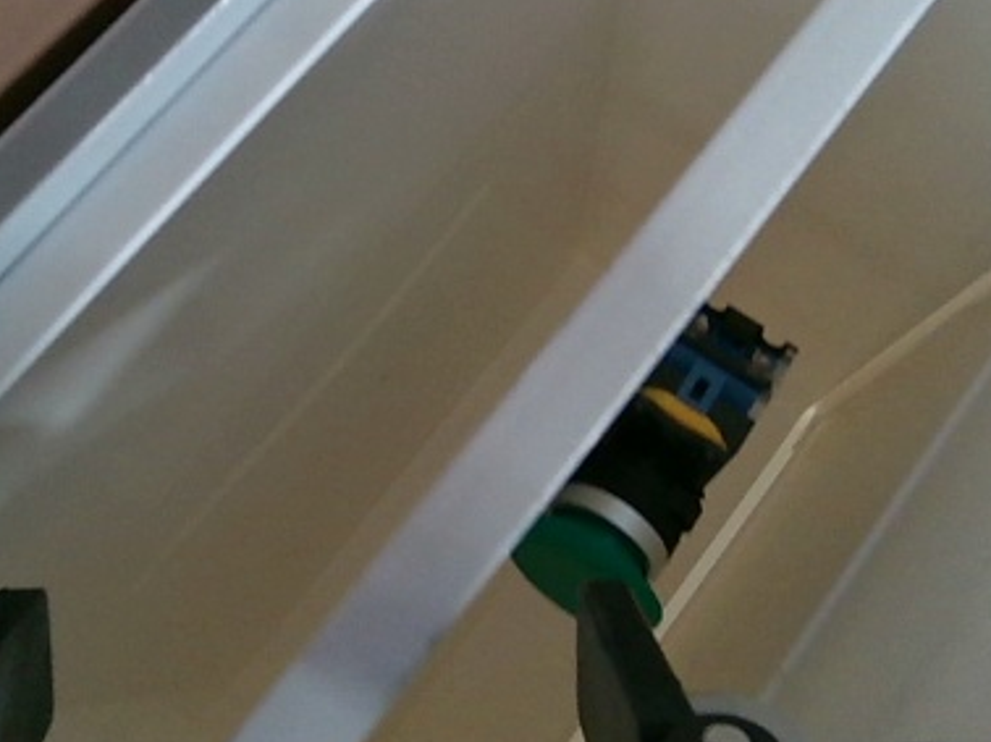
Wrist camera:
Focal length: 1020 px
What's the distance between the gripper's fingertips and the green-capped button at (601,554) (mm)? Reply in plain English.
The straight-line distance between the gripper tips and the green-capped button at (601,554) is 81 millimeters.
